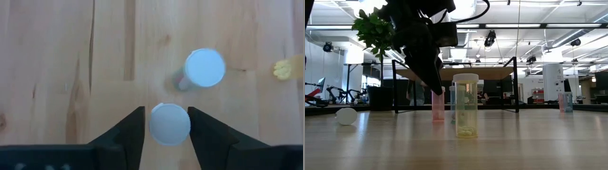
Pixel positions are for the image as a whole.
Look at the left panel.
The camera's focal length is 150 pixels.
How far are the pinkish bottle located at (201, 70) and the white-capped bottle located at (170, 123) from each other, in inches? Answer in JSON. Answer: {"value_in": 1.5}
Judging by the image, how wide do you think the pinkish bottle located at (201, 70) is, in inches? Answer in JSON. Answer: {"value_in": 1.1}
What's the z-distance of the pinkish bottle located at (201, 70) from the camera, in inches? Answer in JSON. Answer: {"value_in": 3.9}
